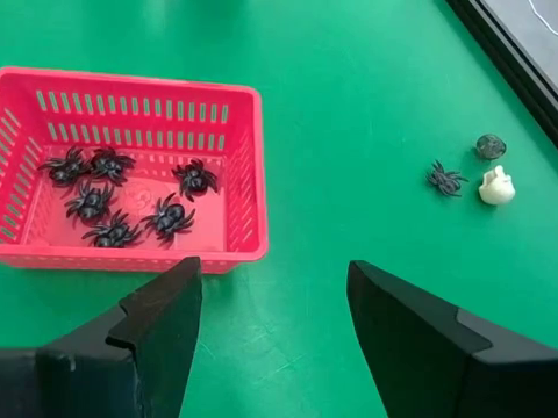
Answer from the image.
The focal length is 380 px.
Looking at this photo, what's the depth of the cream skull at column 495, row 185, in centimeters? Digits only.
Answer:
28
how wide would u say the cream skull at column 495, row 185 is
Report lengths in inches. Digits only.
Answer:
1
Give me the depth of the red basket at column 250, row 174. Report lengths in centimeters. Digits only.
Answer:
21
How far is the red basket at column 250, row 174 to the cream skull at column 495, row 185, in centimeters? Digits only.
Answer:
20
